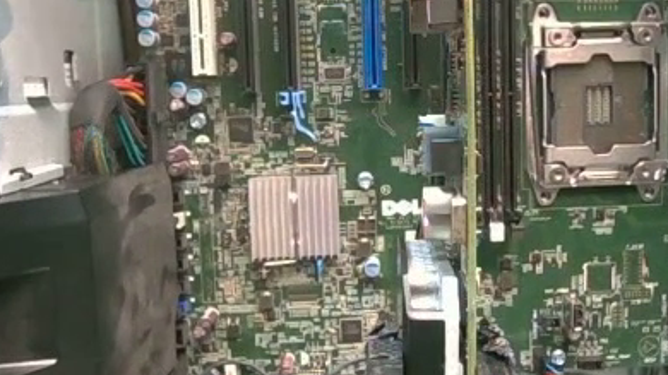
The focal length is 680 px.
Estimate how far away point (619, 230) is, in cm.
35.5
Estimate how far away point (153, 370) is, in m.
0.285
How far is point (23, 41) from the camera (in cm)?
23.3
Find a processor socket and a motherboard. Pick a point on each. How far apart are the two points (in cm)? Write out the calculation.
Processor socket: at (598, 74), depth ≈ 34.3 cm
Motherboard: at (321, 117), depth ≈ 33.6 cm
Offset in the image plane ≈ 14.2 cm
Depth offset = 34.3 - 33.6 = 0.7 cm
Total distance = √(offset in the image plane² + depth offset²) = √(14.2² + 0.7²) = 14.2 cm
